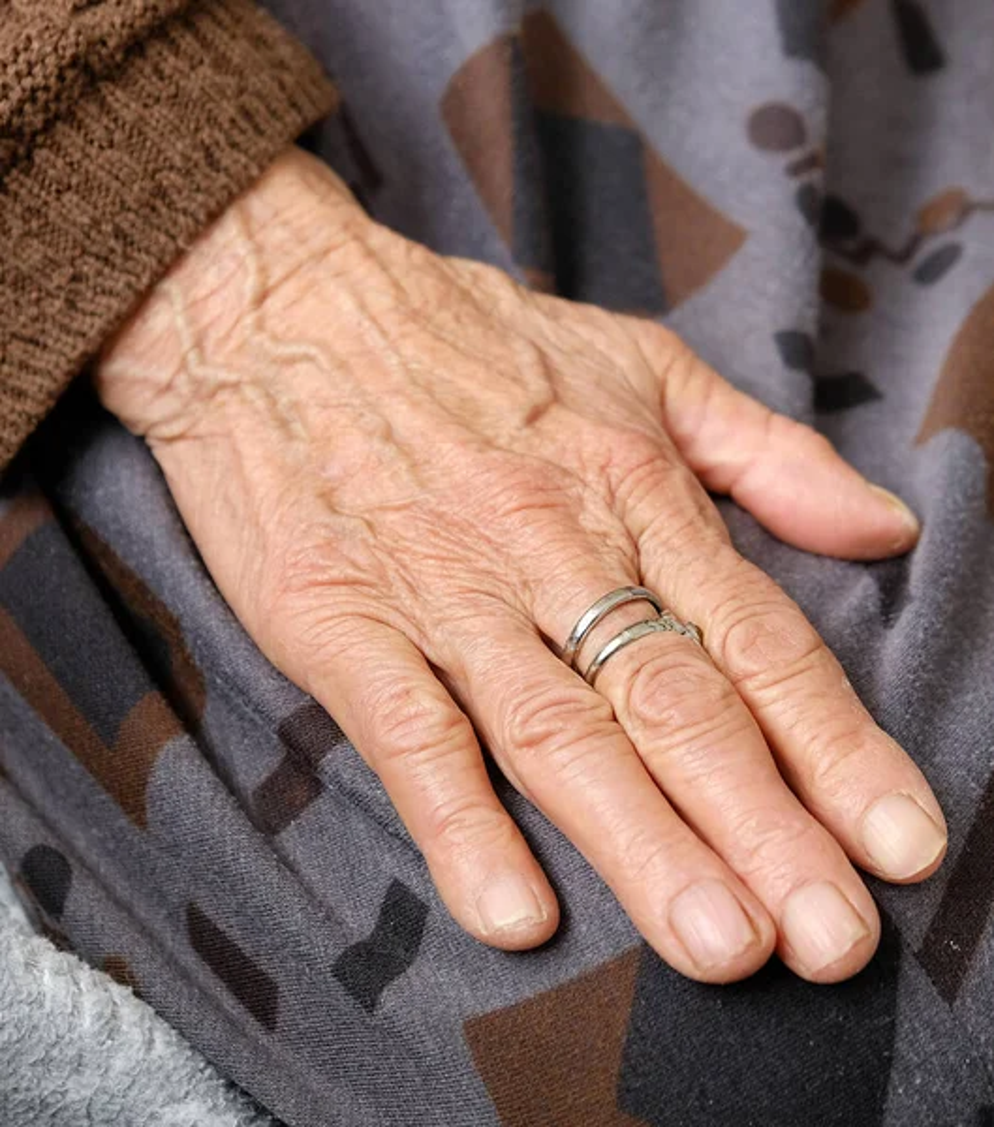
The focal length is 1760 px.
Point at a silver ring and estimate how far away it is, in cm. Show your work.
Pixel: (636, 635)
Endpoints: (583, 675), (692, 622)
Span in pixels = √((692 − 583)² + (675 − 622)²) = 121 px
True span ≈ 2.1 cm
Distance = focal length × true span ÷ span in pixels = 1760 × 2.1 ÷ 121 = 30.5 cm
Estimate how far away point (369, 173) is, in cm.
40.4
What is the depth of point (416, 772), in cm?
29.1
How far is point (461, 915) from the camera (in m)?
0.281
